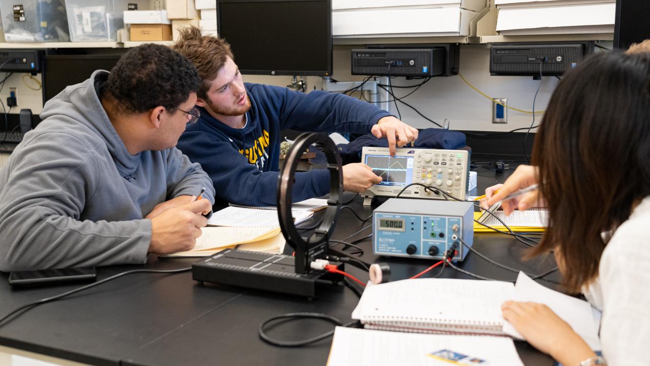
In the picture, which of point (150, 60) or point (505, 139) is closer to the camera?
point (150, 60)

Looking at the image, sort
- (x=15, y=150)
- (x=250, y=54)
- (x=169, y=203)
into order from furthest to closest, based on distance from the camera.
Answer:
(x=250, y=54) > (x=169, y=203) > (x=15, y=150)

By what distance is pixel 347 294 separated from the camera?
3.86ft

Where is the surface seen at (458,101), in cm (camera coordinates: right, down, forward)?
(67, -41, 303)

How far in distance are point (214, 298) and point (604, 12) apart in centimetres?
199

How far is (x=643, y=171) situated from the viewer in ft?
2.83

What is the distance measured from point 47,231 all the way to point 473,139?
2.23m

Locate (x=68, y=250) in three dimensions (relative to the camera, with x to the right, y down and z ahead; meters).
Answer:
(-0.55, 0.14, 1.28)

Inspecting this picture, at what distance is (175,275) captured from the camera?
130cm

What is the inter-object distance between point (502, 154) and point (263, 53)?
50.7 inches

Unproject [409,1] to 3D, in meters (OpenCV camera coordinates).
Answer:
(0.38, -0.82, 2.70)

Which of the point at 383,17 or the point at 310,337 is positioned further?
the point at 383,17

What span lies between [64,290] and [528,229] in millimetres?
1163

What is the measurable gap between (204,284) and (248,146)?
0.98 m

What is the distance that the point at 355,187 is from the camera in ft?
6.31

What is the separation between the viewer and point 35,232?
124 cm

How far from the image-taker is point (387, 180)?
6.39ft

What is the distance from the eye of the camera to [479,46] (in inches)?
115

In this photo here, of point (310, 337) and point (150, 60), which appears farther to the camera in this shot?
point (150, 60)

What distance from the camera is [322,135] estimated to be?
3.86 feet

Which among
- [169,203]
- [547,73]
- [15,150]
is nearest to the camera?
[15,150]

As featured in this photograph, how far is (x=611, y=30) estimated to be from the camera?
2416mm

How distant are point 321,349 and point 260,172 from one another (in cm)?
111
